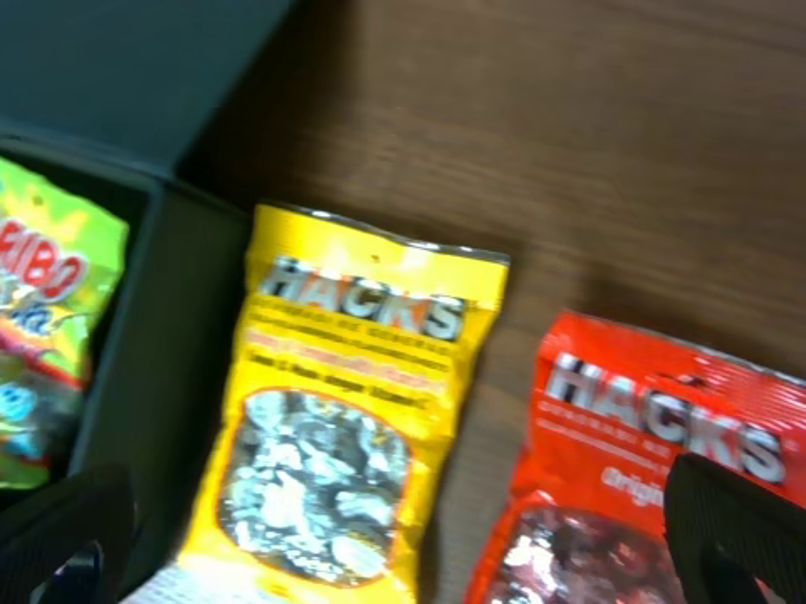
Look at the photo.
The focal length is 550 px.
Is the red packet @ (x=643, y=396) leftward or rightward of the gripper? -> Right
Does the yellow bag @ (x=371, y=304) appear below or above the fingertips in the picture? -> Above
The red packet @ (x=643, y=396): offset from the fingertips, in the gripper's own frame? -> Right 9.8 cm / down 5.1 cm / forward 10.5 cm
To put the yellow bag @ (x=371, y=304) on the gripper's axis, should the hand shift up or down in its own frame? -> Down
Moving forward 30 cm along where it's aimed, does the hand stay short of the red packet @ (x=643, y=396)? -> No
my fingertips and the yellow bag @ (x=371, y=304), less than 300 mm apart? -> Yes
